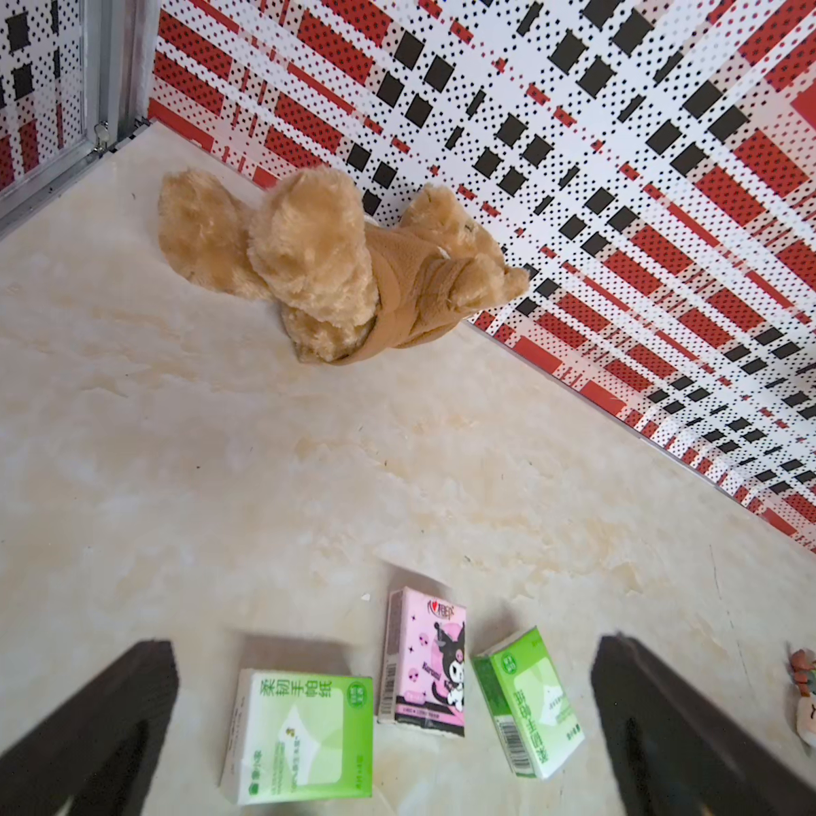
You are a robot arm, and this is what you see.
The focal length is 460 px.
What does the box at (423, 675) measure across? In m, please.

0.055 m.

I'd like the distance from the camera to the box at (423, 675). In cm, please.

28.5 cm.

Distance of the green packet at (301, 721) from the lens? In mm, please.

242 mm.

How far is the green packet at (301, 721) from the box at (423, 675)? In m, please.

0.081 m.

